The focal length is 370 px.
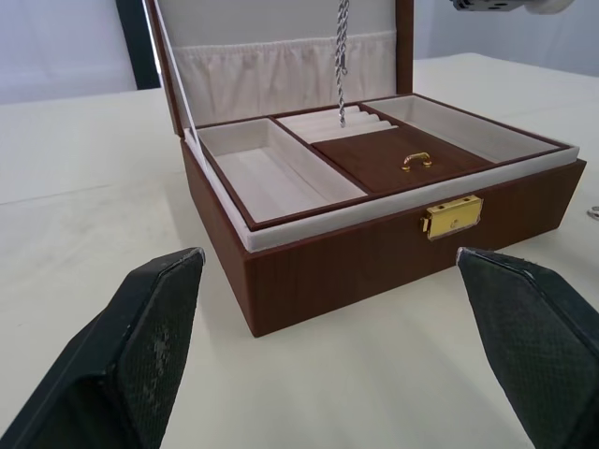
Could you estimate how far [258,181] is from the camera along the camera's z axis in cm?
28.5

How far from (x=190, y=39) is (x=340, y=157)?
0.163m

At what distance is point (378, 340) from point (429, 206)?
0.241 ft

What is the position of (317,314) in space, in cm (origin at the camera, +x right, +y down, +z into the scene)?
(0.9, 4.7, 19.1)

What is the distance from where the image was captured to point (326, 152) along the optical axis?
238 mm

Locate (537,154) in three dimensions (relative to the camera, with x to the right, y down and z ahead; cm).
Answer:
(14.5, -4.2, 22.4)

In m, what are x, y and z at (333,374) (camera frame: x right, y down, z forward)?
(0.014, 0.066, 0.162)

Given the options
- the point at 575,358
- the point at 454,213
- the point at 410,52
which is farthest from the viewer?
the point at 410,52

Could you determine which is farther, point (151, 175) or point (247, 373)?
point (151, 175)

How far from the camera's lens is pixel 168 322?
7.6cm

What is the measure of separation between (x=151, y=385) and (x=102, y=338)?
13 mm

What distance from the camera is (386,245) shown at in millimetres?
192

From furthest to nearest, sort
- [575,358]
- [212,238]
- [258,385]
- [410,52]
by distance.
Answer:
1. [410,52]
2. [212,238]
3. [258,385]
4. [575,358]

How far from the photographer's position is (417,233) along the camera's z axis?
0.646 ft

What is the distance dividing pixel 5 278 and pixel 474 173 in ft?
0.941

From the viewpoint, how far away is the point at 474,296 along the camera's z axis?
3.62 inches

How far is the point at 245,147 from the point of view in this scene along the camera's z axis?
0.308m

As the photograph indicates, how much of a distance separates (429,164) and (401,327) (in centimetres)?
9.4

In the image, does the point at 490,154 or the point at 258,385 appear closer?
the point at 258,385

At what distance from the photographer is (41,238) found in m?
0.262

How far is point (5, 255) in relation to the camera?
9.66 inches

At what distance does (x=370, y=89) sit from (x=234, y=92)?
0.451 feet

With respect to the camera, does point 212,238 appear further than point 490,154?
No
